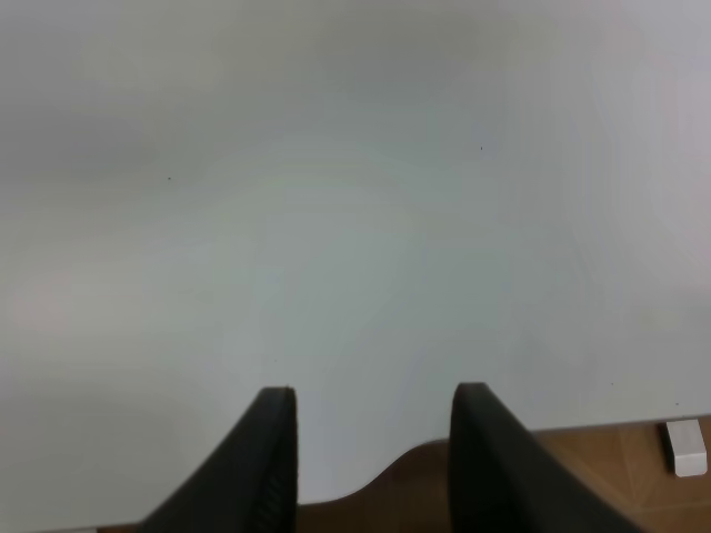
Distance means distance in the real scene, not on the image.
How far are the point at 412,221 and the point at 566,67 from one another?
16.3 centimetres

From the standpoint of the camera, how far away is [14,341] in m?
0.321

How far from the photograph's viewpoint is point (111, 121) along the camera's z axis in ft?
1.231

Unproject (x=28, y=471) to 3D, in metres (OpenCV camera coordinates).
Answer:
(-0.147, 0.089, 0.300)

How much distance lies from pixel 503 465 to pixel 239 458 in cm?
4.0

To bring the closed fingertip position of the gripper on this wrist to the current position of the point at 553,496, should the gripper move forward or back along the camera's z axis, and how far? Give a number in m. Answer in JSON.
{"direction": "back", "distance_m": 0.034}

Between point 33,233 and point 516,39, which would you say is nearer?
point 33,233

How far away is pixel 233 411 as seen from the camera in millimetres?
108

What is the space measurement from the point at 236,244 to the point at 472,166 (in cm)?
15.0

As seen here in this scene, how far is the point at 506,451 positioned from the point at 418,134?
1.060 feet

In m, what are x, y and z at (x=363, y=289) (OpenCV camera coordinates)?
(0.001, 0.010, 0.361)

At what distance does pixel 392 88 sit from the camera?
0.418 m

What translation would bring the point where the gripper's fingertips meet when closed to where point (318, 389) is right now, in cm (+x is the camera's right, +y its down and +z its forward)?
(-2.5, 2.9, 21.1)

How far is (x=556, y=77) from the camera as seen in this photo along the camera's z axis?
17.44 inches

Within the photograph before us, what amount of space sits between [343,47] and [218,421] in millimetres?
358

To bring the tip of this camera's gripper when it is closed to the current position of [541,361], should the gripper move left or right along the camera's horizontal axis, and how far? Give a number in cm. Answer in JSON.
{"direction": "right", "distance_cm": 9.3}

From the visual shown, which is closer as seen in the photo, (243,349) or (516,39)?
(243,349)

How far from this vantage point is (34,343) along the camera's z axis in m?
0.322

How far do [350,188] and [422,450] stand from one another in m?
0.150

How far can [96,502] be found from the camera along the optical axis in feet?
0.982

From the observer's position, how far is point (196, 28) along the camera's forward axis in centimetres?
40.9

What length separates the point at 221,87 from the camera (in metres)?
0.397

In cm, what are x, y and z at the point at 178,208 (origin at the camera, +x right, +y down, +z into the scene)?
(-9.8, -3.4, 36.2)

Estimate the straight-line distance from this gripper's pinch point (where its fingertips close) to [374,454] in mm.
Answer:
211
